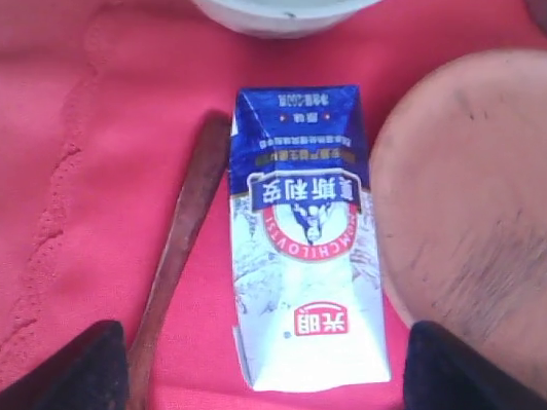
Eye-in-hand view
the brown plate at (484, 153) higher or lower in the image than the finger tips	Higher.
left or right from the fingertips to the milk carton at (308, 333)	Right.
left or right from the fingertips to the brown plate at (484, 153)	Right.
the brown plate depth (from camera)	22 cm.
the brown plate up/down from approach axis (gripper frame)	2 cm up.
